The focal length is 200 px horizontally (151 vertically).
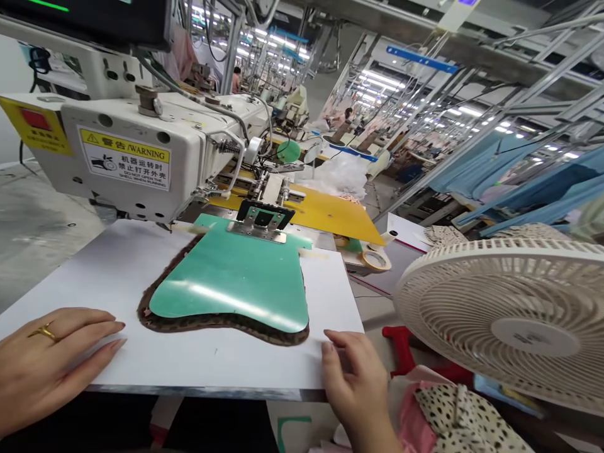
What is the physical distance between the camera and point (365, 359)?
248 millimetres

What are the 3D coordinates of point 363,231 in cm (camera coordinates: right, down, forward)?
(19.7, 1.9, 66.7)

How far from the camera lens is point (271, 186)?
45.6 centimetres

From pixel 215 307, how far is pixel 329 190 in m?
0.807

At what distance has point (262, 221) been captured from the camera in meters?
0.400

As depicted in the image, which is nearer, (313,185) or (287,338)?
(287,338)

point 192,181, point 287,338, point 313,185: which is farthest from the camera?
point 313,185

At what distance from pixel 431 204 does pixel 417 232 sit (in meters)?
3.020

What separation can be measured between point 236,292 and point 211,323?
0.196ft

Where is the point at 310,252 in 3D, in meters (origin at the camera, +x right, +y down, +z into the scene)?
(0.017, 0.071, 0.420)

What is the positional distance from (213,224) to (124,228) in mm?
154

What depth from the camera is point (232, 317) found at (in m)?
0.268

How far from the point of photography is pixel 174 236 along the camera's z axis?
1.122 feet

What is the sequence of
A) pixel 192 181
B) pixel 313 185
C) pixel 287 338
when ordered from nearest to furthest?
pixel 192 181 → pixel 287 338 → pixel 313 185

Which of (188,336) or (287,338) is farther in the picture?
(287,338)

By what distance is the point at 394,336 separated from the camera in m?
1.220

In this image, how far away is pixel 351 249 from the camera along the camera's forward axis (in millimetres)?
716

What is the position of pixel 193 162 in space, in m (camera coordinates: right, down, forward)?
(-0.115, -0.090, 0.195)

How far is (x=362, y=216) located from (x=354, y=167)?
0.318 m

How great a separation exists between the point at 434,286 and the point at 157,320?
0.422m

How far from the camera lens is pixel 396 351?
119.2 centimetres

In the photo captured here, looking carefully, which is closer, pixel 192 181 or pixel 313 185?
pixel 192 181

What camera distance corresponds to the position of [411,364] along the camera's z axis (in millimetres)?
1082
